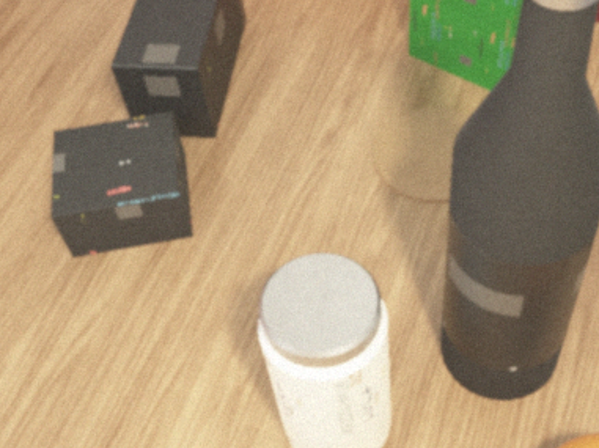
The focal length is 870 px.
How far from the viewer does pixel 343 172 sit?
2.144 feet

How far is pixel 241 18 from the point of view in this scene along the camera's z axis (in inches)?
29.39

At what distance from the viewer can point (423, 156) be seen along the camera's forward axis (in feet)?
2.131

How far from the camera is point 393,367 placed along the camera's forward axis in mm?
552

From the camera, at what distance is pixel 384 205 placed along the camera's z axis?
631 millimetres

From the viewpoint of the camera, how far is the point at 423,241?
60.8cm

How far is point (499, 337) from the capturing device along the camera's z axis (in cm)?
46.9

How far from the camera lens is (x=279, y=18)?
0.766 m
